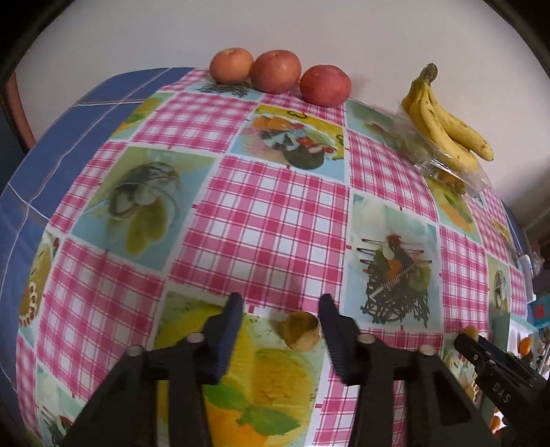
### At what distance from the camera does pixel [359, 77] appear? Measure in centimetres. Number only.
26.9

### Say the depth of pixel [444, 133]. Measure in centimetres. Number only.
17.8

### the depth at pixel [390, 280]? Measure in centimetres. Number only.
15.6

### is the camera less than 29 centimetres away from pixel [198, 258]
yes

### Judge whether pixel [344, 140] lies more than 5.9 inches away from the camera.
yes

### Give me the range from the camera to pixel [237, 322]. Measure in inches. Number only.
3.7

